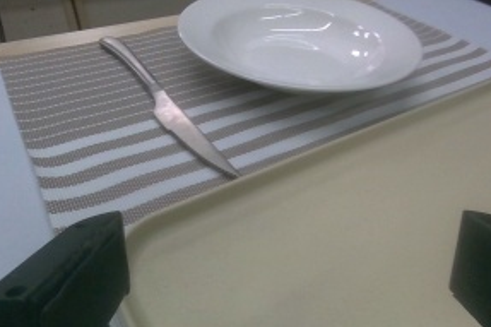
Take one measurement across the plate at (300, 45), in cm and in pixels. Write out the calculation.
Physical size ≈ 19.7 cm
Edges: (187, 45), (420, 45)
Apparent size = 420 - 187 = 233 px
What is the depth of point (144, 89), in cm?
30.1
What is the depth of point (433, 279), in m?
0.192
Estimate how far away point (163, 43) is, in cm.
36.0
